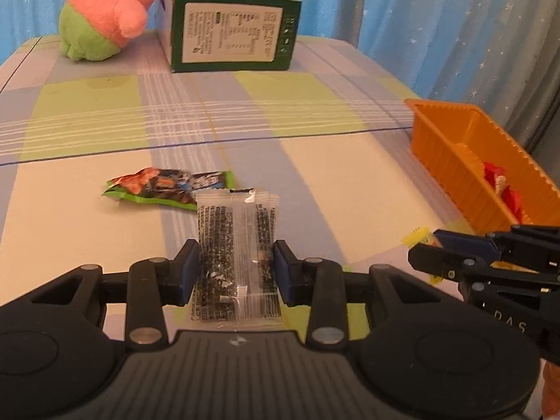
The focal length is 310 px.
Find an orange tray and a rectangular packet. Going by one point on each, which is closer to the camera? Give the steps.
Orange tray: at (464, 143), depth: about 42.7 cm
Rectangular packet: at (151, 186), depth: about 24.9 cm
Compare the depths: 24.9 < 42.7
Closer to the camera: rectangular packet
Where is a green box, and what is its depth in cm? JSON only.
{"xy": [237, 26], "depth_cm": 42.9}
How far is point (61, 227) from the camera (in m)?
0.23
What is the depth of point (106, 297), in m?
0.09
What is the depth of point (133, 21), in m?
0.40
